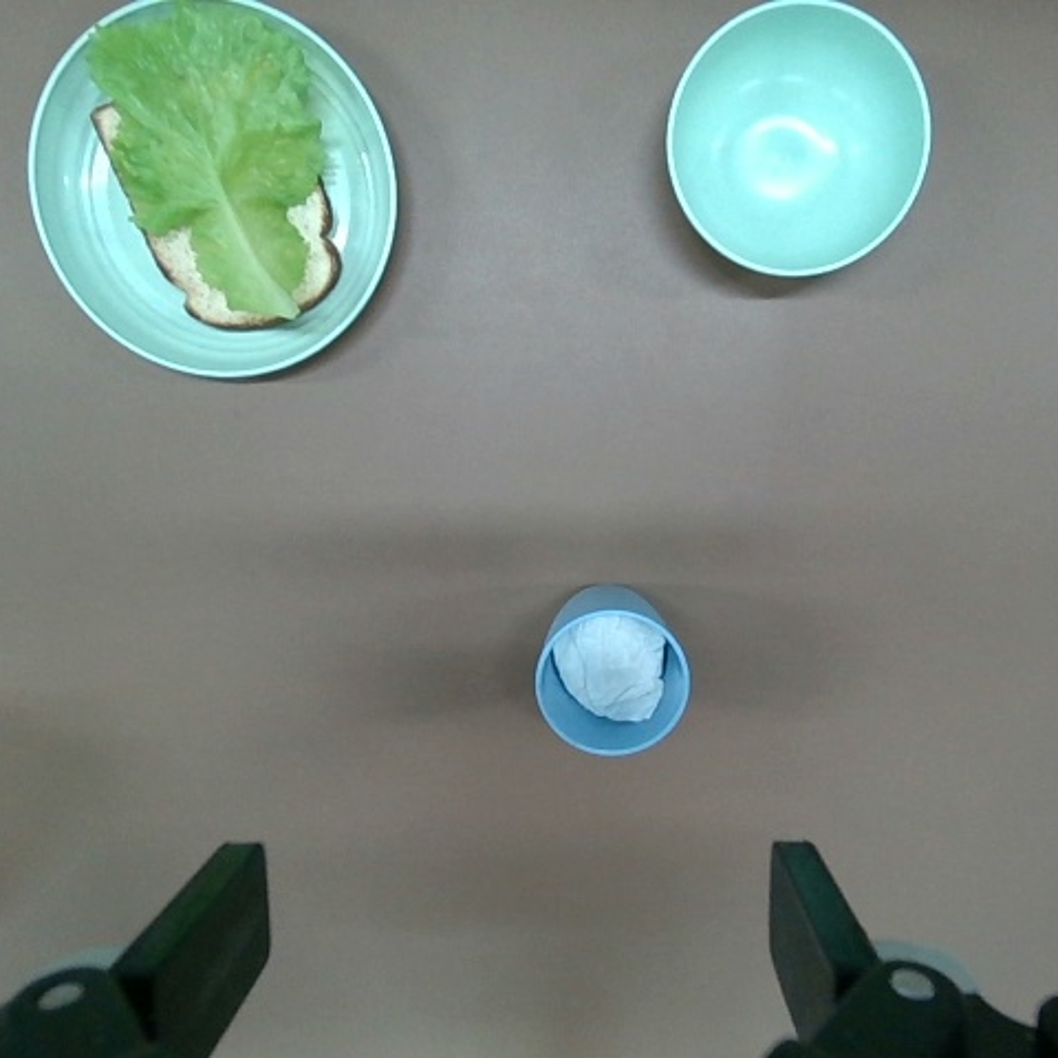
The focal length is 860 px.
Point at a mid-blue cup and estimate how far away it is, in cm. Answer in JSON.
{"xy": [591, 732], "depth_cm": 46.9}
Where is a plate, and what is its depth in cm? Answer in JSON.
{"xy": [95, 247], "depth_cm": 47.9}
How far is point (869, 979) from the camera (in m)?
0.108
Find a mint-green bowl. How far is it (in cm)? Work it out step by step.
Position in the image: (801, 111)
Edge pixels: (666, 138), (929, 138)
Apparent span = 929 - 666 = 263 px
Real span ≈ 13.5 cm
Depth = focal length × real span / apparent span = 860 × 13.5 / 263 = 44.1 cm
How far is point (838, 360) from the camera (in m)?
0.508
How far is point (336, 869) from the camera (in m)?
0.571
